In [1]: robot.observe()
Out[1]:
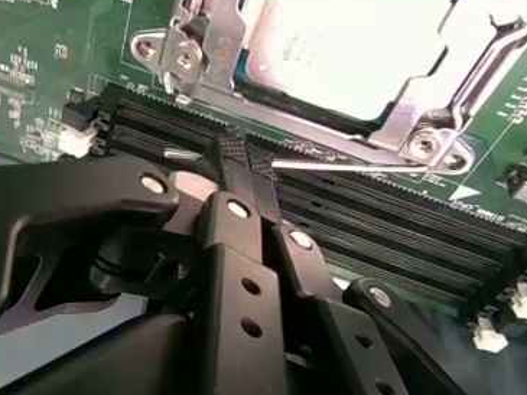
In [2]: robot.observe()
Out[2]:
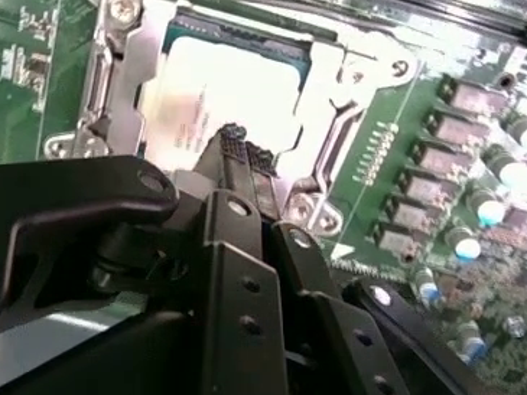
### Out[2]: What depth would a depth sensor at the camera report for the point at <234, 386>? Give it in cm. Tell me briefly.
I'd say 6.9 centimetres.

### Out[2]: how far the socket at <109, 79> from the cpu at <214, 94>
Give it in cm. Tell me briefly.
They're about 3.2 centimetres apart.

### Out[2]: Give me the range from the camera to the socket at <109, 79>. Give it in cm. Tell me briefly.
It's about 16.7 centimetres away.

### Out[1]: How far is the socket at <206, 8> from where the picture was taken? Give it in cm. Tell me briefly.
It's roughly 14.5 centimetres from the lens.

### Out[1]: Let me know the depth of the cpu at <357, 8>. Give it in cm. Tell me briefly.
About 13.9 centimetres.

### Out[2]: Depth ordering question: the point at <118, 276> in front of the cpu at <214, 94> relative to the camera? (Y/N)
Y

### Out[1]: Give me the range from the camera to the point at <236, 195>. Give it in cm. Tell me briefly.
The camera is 12.7 centimetres from the point at <236, 195>.

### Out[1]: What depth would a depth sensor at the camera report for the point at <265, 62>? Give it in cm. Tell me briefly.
Roughly 15.1 centimetres.

